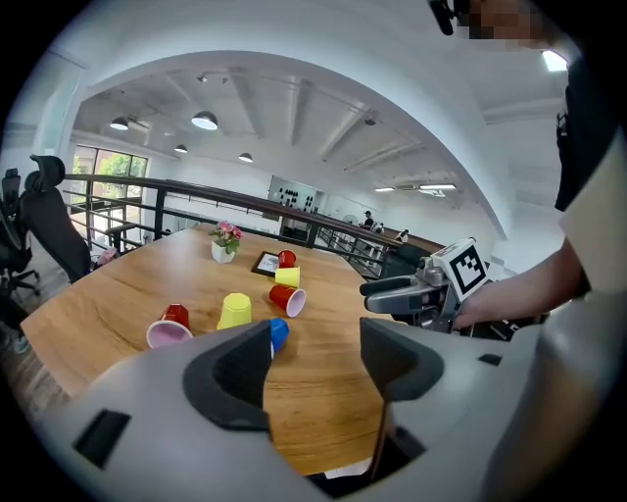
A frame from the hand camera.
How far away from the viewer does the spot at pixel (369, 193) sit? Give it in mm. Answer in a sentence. The spot at pixel (369, 193) appears at a camera distance of 5599 mm.
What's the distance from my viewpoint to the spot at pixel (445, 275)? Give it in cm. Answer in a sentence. In this image, the depth of the spot at pixel (445, 275) is roughly 16.6 cm.
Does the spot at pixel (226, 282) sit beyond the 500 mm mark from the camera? No
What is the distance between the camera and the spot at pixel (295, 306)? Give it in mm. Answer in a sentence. The spot at pixel (295, 306) lies at roughly 367 mm from the camera.
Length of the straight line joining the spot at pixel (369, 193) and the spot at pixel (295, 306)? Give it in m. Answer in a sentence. From the spot at pixel (369, 193) to the spot at pixel (295, 306) it is 6.202 m.
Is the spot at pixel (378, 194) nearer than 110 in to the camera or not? No
